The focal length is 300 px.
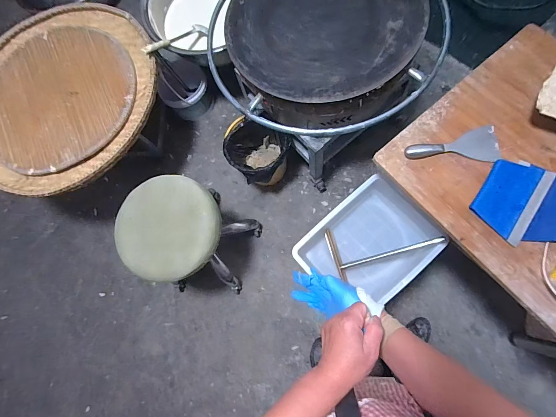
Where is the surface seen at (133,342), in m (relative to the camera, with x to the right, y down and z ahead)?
(-0.623, 0.580, 1.304)

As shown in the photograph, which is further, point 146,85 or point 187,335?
point 187,335

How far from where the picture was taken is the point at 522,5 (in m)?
1.07

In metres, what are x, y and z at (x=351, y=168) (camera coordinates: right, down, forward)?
(0.331, -0.181, 1.355)

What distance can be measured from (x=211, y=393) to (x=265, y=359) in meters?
0.25

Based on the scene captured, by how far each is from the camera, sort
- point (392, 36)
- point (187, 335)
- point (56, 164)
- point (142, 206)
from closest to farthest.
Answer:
1. point (392, 36)
2. point (142, 206)
3. point (56, 164)
4. point (187, 335)

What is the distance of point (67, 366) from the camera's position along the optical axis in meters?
1.34

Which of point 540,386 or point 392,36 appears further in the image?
point 540,386

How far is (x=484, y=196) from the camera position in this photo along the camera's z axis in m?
0.71

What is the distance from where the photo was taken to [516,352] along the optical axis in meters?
1.09

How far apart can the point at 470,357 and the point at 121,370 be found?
1.41m

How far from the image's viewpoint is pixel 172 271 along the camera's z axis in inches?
33.27

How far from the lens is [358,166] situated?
1354mm

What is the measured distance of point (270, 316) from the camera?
1262mm

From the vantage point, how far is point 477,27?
1.25 m

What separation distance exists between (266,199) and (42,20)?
1123mm

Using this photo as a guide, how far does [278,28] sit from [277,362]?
1203 millimetres

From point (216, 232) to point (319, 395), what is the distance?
0.63m

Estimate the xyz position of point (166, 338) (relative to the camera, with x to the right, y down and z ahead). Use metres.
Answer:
(-0.478, 0.556, 1.294)

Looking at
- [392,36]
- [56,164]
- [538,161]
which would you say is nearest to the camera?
[538,161]

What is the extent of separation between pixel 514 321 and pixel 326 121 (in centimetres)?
100.4

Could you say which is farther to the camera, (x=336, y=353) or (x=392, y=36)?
(x=392, y=36)

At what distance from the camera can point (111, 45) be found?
1155 mm
